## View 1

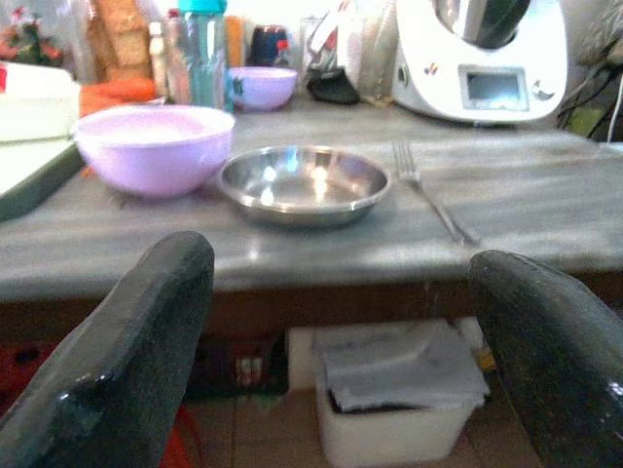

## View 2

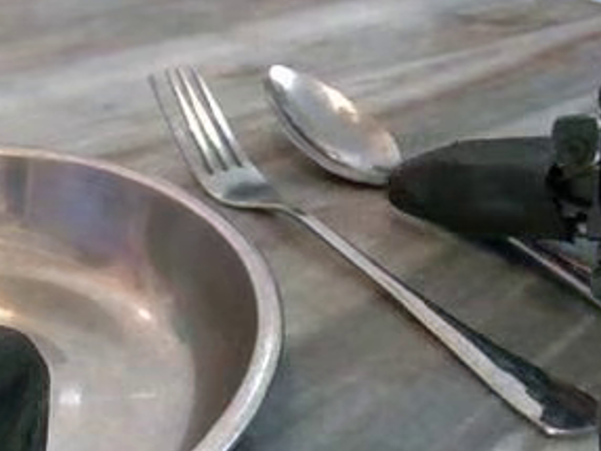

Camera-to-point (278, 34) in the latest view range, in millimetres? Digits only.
470
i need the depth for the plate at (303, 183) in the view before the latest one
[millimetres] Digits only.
404
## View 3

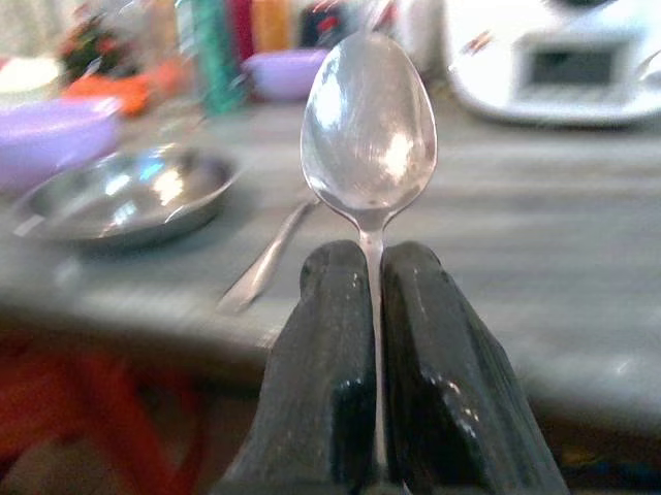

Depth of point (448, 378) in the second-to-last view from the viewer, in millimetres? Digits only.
223
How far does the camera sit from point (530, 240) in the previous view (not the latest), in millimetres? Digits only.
276
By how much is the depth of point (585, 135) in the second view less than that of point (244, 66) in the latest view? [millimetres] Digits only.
404
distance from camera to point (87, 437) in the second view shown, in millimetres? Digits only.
190
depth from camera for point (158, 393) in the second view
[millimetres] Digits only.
201
